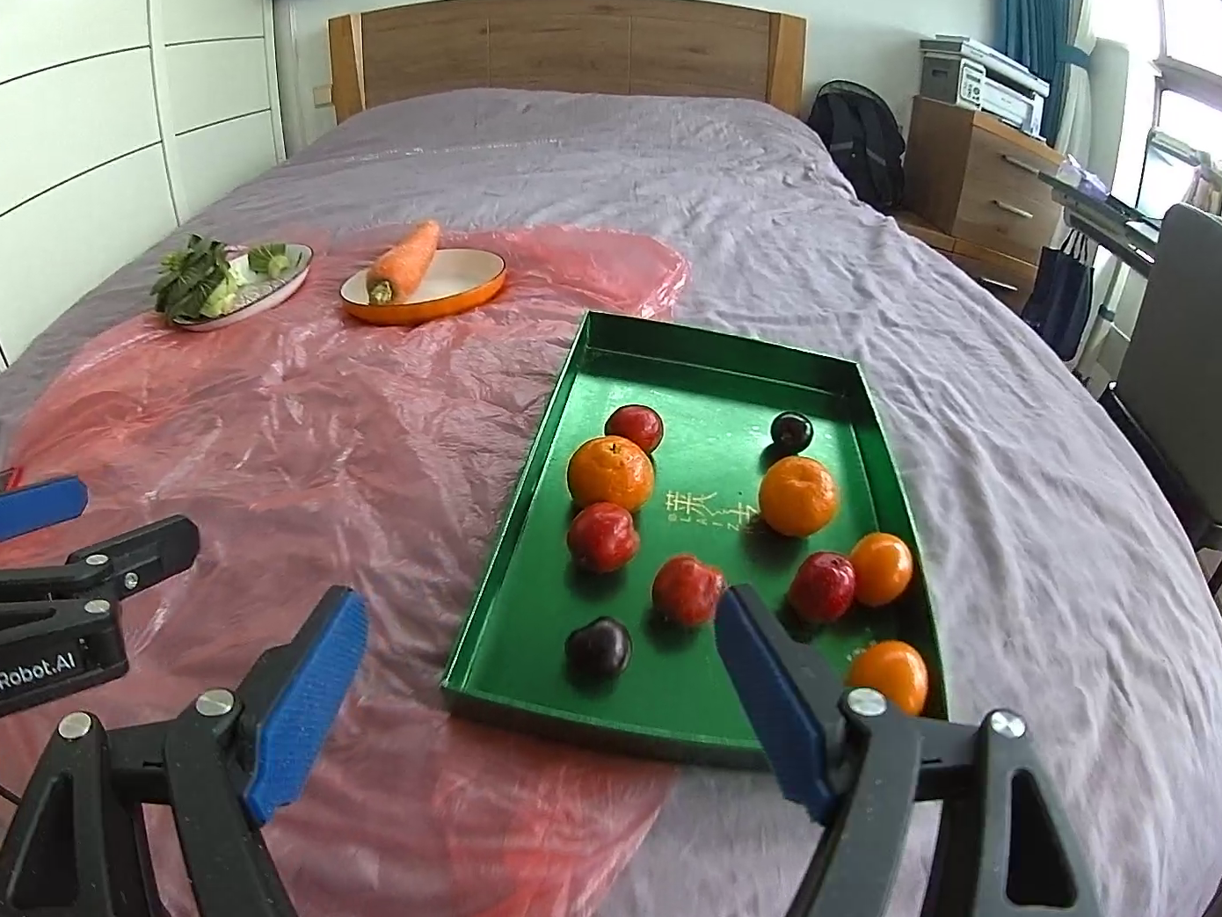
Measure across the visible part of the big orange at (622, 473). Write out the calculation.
Actual span ≈ 4.5 cm
Endpoints: (567, 468), (653, 476)
Span in the image = √((653 - 567)² + (476 - 468)²) = 86 px
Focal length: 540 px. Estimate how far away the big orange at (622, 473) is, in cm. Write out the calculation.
Distance = focal length × actual span / span in the image = 540 × 4.5 / 86 = 28.3 cm
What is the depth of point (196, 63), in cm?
105.5
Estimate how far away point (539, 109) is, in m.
1.214
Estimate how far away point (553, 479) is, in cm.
31.1
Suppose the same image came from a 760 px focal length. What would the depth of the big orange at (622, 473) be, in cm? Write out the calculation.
Distance = focal length × actual span / span in the image = 760 × 4.5 / 86 = 39.8 cm
